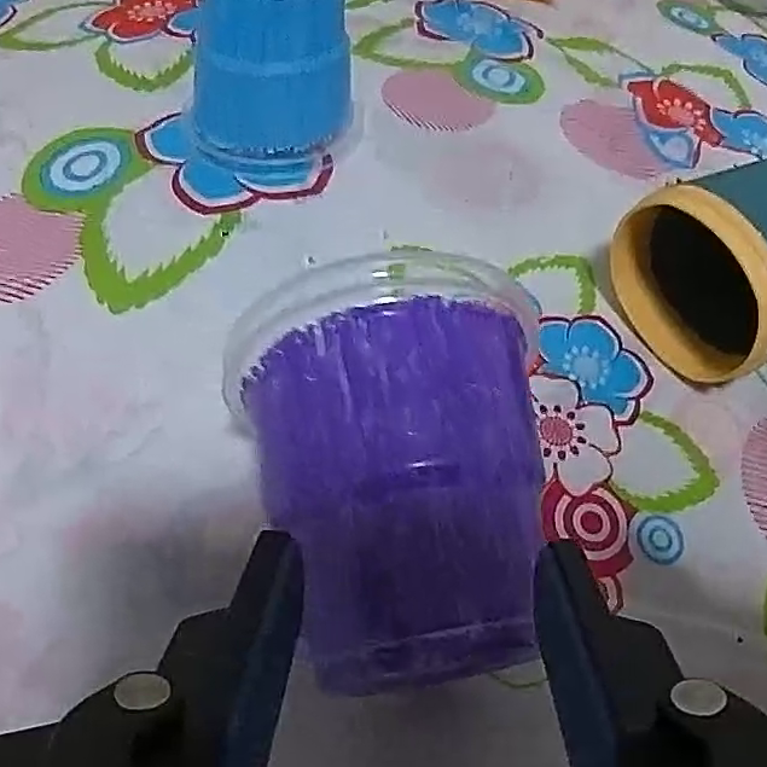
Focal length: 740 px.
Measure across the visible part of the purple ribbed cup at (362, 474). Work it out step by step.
True size ≈ 5.8 cm
Edge pixels: (259, 480), (542, 465)
Apparent size = sqrt((542 - 259)^2 + (480 - 465)^2) = 283 px
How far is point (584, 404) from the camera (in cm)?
23.0
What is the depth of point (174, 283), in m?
0.240
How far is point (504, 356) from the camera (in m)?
0.149
